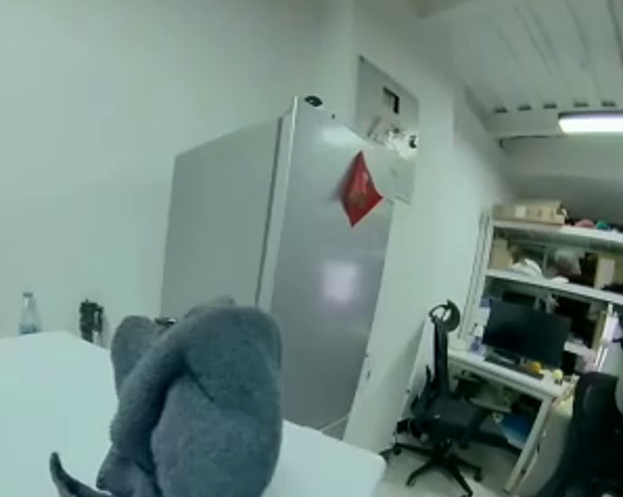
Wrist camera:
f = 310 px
(1) Give me the depth of the surface at x=500, y=224.
[a] 1.29 meters
[b] 0.61 meters
[c] 2.74 meters
Solution: [c] 2.74 meters
(2) From where the camera sits, does the surface at x=477, y=237 lie nearer than the surface at x=406, y=339?
[a] No
[b] Yes
Solution: [a] No
(3) checking depth order, the surface at x=391, y=318 or the surface at x=469, y=95 nearer the camera?
[a] the surface at x=391, y=318
[b] the surface at x=469, y=95
Solution: [a] the surface at x=391, y=318
(4) Depth of the surface at x=322, y=61 from the viewer?
[a] 3.21 meters
[b] 1.56 meters
[c] 6.61 meters
[d] 0.76 meters
Solution: [b] 1.56 meters
(5) What's the z-distance of the surface at x=444, y=466 from the camera?
[a] 0.76 meters
[b] 1.15 meters
[c] 0.50 meters
[d] 1.74 meters
Solution: [d] 1.74 meters
(6) distance from the surface at x=444, y=466 to the surface at x=406, y=339?
[a] 1.58 meters
[b] 0.90 meters
[c] 0.52 meters
[d] 2.77 meters
Solution: [b] 0.90 meters
